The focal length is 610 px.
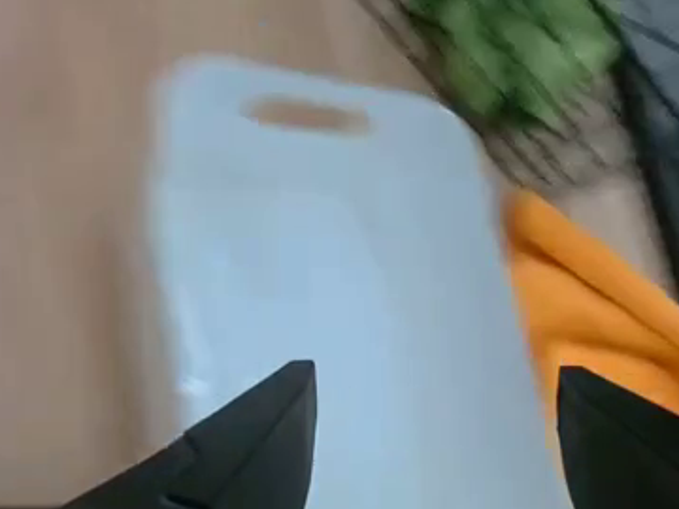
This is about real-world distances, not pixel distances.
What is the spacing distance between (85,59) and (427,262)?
17.1 cm

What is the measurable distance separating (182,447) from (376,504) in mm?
216

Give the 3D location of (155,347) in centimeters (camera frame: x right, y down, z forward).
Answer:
(-6.1, 3.2, 20.9)

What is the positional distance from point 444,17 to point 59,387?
0.981ft

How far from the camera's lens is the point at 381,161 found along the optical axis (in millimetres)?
279

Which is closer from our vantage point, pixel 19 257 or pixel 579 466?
pixel 579 466

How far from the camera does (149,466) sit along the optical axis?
0.217 ft

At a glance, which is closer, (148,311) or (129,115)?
(148,311)

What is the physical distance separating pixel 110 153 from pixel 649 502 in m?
0.24

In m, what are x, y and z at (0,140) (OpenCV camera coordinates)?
(-0.127, -0.043, 0.239)

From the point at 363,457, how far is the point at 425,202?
11.8cm

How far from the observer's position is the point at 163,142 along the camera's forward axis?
0.645 feet

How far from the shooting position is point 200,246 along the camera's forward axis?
0.869 feet

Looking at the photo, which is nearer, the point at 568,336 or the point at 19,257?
the point at 19,257

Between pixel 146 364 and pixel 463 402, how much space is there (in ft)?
0.43

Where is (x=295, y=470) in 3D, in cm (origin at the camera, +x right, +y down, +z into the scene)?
(-0.6, 3.1, 8.8)

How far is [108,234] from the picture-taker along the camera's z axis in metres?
0.25

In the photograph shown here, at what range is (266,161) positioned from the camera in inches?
10.37

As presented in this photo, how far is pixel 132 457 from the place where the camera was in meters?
0.23

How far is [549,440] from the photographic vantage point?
0.23 metres

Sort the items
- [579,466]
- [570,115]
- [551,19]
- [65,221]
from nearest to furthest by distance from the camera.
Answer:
[579,466], [65,221], [551,19], [570,115]

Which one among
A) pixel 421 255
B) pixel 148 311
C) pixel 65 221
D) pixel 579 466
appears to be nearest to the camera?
pixel 579 466

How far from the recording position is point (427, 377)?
0.28 m
